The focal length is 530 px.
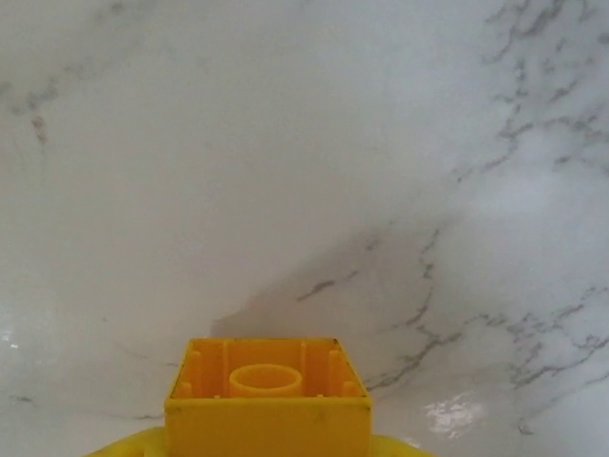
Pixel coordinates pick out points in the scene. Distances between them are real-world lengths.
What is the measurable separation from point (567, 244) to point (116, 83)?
0.336 feet

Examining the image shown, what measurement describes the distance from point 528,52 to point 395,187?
39mm

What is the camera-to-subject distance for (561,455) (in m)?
0.122

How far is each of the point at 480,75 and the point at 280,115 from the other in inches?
1.67

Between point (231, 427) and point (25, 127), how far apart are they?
0.256 feet

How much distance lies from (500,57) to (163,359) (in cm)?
9.6

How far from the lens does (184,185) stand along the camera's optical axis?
0.111 m

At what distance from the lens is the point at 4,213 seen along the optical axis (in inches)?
4.25

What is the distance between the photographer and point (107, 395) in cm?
11.2

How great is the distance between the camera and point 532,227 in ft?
0.385

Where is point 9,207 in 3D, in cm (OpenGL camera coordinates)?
(-6.3, 0.5, -10.8)

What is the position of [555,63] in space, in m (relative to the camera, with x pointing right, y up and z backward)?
(0.052, 0.034, -0.115)

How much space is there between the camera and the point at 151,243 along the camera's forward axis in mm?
111

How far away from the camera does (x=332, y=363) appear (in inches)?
3.72

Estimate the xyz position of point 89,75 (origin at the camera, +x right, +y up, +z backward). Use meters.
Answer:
(-0.045, 0.032, -0.108)

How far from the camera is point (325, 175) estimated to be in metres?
0.113

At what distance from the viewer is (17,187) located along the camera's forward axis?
0.354 ft

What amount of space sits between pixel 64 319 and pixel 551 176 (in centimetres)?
11.0
